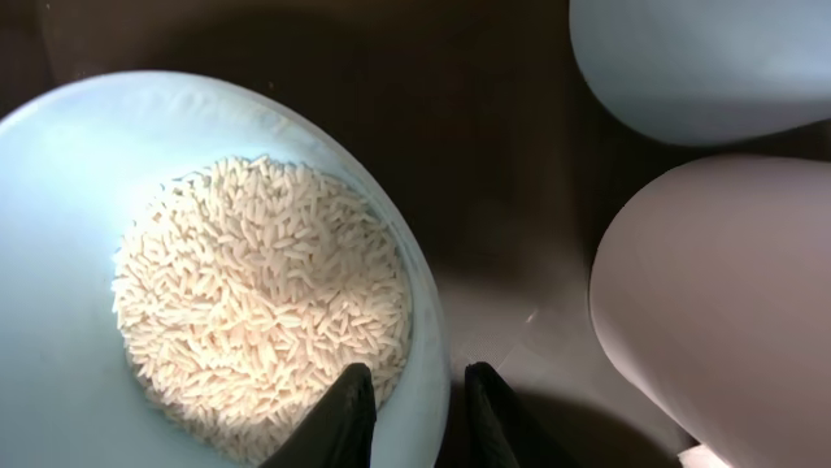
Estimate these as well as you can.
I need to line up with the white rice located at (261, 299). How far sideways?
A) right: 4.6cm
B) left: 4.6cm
B)
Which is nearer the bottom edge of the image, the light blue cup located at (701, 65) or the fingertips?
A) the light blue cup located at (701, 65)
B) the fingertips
B)
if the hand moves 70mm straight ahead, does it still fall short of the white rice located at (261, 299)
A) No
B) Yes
A)
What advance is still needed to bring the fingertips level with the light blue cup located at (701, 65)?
1.5cm.
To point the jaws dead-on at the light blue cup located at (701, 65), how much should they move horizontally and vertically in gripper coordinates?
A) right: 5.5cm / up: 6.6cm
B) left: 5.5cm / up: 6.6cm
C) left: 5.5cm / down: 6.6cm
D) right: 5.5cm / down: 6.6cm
A)
